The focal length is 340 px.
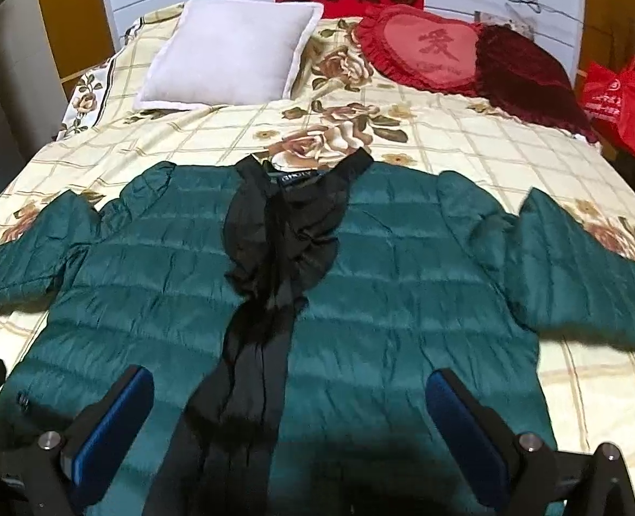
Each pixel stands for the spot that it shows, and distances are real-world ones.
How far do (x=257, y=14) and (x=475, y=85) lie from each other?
25.44 inches

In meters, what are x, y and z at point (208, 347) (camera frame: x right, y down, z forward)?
(-0.077, 0.064, 0.224)

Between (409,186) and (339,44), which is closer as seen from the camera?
(409,186)

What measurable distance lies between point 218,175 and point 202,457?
32.3cm

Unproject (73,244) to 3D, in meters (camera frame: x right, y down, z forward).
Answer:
(-0.261, -0.018, 0.288)

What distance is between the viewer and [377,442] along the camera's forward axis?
178mm

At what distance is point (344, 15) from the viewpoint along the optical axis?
0.878m

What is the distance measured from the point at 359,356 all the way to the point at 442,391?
130 mm

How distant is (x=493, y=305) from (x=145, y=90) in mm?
859

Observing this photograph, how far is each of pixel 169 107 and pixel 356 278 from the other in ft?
2.287

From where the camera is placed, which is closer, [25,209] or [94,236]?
[94,236]

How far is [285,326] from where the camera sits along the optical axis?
0.238 m

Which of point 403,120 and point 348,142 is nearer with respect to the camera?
point 348,142

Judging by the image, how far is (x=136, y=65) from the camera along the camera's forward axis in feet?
2.444

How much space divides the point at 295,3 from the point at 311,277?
83.6cm

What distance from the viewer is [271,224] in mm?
320

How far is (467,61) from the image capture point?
31.92 inches

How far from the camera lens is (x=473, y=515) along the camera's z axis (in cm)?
13.8

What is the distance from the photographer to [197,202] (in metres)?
0.353

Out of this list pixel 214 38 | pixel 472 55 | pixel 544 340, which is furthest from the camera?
pixel 472 55

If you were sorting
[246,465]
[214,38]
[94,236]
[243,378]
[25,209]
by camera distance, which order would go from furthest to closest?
[214,38], [25,209], [94,236], [243,378], [246,465]

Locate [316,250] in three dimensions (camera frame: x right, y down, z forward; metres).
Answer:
(0.000, -0.007, 0.297)

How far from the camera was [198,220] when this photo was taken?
32.9 centimetres
